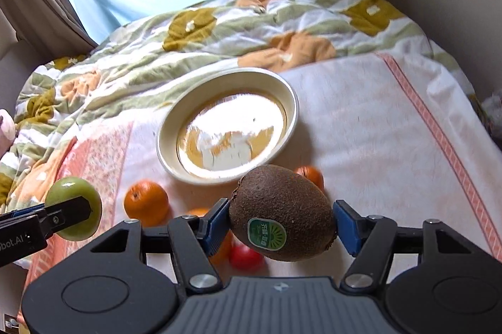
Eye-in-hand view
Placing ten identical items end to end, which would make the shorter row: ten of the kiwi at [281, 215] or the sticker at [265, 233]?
the sticker
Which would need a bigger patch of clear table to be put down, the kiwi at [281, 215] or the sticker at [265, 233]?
the kiwi
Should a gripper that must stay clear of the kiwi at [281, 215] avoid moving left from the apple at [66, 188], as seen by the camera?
no
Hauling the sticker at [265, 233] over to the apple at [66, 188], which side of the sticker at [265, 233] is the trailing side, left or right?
right
